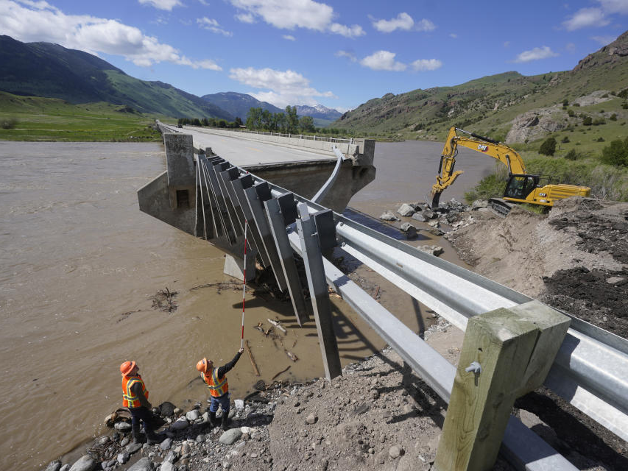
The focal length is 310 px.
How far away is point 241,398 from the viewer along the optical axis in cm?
538

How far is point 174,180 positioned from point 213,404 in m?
6.10

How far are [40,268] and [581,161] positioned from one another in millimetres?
30052

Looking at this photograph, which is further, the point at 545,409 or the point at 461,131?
the point at 461,131

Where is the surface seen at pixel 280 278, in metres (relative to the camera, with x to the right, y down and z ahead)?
(-0.68, 0.86, 6.09)

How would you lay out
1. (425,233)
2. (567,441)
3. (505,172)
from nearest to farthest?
(567,441) < (425,233) < (505,172)

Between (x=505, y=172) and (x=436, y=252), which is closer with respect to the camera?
(x=436, y=252)

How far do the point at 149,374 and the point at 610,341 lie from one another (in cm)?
685

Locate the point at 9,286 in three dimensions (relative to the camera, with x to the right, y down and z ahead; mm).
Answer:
(-9103, 1526, 9033)

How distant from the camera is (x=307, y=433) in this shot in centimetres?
387

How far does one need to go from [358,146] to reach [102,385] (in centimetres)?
1219

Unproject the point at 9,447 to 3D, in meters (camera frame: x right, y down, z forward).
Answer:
(-4.66, 3.25, 4.64)

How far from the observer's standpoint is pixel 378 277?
10289 mm

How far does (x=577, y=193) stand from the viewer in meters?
13.4

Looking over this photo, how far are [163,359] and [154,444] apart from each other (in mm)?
2136

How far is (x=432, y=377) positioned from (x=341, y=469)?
2.19m

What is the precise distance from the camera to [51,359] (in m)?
6.29

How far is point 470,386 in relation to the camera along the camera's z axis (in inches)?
48.4

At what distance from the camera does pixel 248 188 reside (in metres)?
4.88

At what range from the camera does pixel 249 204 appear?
475 cm

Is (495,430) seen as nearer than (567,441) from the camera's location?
Yes

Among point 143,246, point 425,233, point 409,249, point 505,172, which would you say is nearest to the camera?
point 409,249

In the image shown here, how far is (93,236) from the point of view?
42.6 ft
